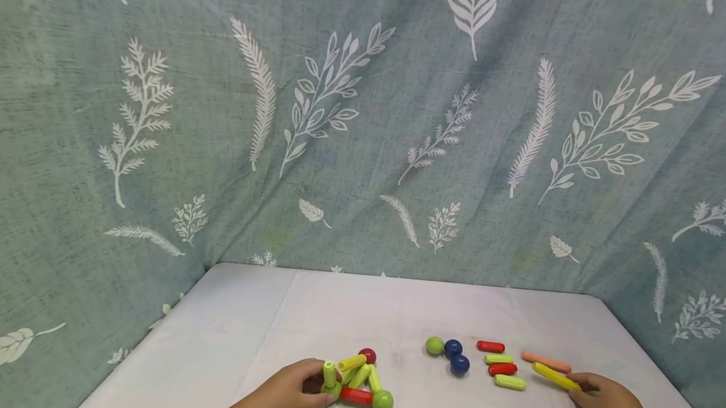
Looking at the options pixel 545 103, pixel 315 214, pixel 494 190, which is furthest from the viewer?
pixel 315 214

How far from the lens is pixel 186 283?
0.728 m

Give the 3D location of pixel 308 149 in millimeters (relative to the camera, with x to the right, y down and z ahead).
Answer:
(-120, -134, 702)

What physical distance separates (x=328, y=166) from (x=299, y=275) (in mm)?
323

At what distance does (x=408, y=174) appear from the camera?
0.701 m

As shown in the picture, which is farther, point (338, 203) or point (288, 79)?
point (338, 203)

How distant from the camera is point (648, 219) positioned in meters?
0.609

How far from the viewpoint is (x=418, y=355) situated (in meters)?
0.583

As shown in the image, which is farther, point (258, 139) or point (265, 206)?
point (265, 206)

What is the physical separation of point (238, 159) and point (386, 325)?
1.602 ft

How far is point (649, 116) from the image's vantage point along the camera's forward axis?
1.881 feet

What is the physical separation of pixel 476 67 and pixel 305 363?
65.0 centimetres

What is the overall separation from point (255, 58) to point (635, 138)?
0.759 meters

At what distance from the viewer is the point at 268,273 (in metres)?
0.811

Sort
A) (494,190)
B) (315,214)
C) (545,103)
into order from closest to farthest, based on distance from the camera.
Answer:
(545,103) → (494,190) → (315,214)

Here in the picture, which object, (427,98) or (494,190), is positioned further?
(494,190)

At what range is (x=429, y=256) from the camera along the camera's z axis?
0.766 m

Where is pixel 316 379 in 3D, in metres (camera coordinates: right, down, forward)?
(-0.077, 0.323, 0.513)

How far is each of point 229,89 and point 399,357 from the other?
2.067 feet

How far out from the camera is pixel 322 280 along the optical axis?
0.793 metres

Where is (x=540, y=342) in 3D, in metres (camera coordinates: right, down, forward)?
(0.368, 0.320, 0.610)

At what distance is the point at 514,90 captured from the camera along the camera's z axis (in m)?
0.609

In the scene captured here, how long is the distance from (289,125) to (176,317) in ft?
1.645
